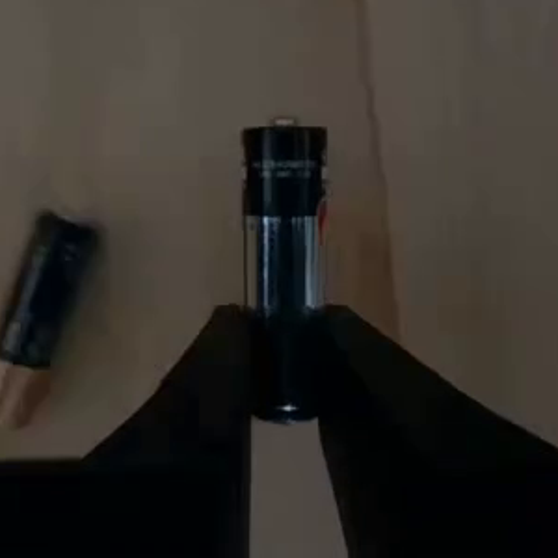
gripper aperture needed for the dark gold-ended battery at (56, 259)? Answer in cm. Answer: About 1.4 cm.
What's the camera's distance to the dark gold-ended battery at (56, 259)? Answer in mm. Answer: About 137 mm.
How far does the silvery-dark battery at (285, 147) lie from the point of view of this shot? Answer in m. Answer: About 0.095 m.
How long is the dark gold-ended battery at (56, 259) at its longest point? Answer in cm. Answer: About 5.2 cm.
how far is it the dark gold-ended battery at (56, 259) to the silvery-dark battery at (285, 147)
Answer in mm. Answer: About 67 mm.
